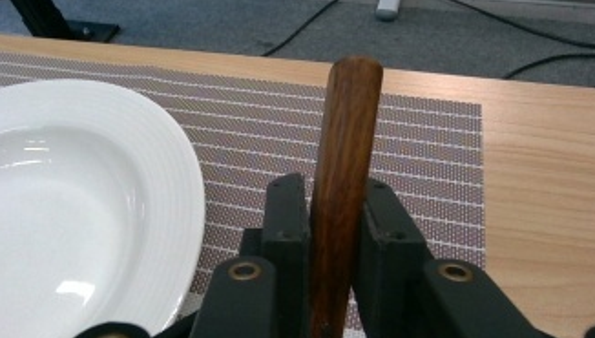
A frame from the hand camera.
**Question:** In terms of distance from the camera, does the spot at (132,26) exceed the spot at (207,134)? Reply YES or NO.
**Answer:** YES.

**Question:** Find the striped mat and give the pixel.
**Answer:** (415,159)

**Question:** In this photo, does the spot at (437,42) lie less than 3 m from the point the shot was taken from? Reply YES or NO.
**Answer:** YES.

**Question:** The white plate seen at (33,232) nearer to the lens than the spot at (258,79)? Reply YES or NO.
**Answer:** YES.

